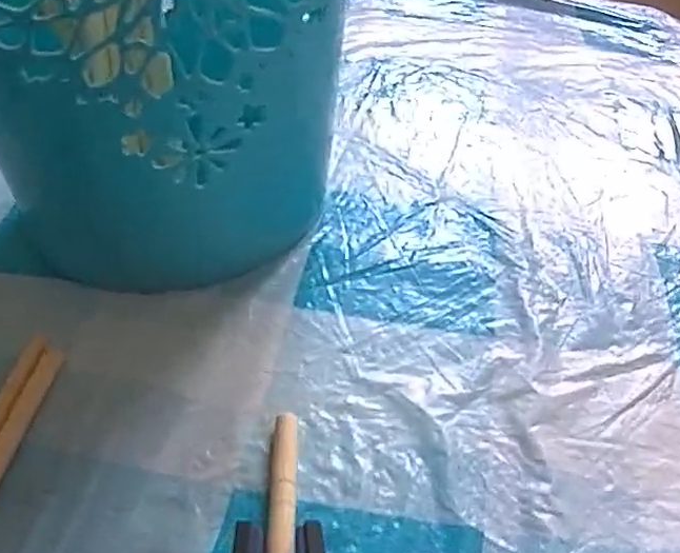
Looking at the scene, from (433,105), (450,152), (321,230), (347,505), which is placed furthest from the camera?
(433,105)

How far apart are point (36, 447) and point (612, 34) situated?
1.153 ft

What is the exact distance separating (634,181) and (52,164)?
0.20 metres

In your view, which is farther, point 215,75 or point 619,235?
point 619,235

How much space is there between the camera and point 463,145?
0.781ft

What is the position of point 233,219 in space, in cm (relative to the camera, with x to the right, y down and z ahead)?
(-2.8, -1.5, 17.0)

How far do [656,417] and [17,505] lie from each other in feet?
0.52

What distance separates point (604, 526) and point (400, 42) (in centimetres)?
24.7

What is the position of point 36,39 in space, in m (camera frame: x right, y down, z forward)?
(-0.062, -0.052, 0.120)

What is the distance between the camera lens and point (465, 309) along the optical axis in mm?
176

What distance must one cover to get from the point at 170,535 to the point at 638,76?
300 millimetres

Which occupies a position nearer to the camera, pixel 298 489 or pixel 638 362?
pixel 298 489

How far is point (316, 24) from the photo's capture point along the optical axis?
5.86 inches

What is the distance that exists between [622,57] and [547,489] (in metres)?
0.27

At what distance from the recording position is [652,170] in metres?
0.23

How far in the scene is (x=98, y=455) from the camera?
13.8 cm

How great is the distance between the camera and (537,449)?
142 millimetres

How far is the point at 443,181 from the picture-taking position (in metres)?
0.22

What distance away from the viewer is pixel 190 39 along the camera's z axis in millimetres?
129

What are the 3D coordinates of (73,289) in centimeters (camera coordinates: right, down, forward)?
(-7.8, 0.2, 18.0)

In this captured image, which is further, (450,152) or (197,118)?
(450,152)

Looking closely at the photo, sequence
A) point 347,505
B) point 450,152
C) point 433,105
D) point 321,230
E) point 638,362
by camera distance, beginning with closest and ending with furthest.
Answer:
point 347,505
point 638,362
point 321,230
point 450,152
point 433,105

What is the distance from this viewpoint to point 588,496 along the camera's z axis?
132 mm
